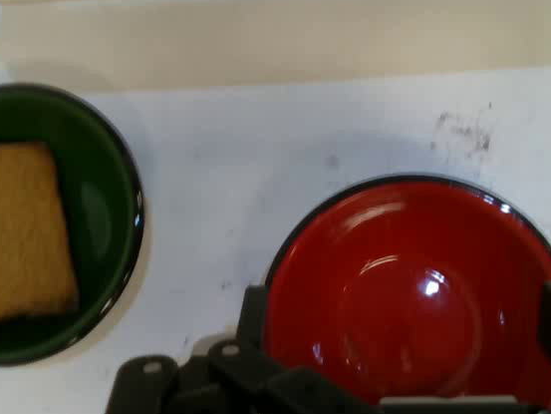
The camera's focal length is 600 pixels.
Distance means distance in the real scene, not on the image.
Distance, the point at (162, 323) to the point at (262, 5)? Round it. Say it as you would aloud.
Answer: eight inches
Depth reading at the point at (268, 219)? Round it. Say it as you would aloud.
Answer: fifteen inches
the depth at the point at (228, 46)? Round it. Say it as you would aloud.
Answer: sixteen inches
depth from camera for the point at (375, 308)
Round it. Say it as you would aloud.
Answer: fourteen inches
